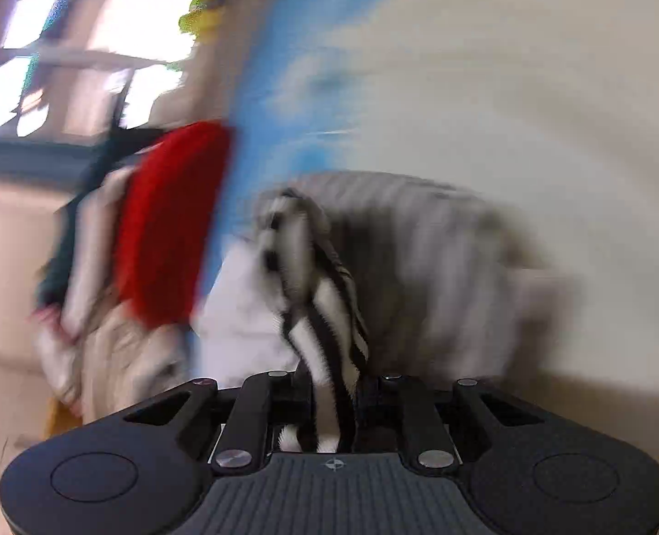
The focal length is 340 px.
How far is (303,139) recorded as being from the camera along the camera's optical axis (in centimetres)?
40.3

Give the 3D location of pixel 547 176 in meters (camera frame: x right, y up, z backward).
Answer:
(0.096, 0.042, -0.127)

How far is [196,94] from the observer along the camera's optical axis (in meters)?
1.139

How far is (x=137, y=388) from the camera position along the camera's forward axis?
90.9 centimetres

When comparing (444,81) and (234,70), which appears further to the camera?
(234,70)

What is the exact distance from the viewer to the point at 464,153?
6.88 inches

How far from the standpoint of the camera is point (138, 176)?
843mm

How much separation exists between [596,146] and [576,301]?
66mm

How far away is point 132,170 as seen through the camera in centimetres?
86.5

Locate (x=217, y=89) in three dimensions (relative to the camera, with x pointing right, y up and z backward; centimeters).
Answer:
(-43.0, 68.5, -114.6)

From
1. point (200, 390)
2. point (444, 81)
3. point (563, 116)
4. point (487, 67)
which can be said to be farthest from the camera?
point (444, 81)

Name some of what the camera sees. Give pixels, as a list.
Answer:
- black-and-white striped garment [321,302]

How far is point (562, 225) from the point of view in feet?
0.391

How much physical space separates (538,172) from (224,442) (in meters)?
0.157

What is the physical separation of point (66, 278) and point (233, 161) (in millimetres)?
736

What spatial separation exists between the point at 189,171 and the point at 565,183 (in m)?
0.829

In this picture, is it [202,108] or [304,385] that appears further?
[202,108]

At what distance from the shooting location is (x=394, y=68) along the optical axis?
0.248m
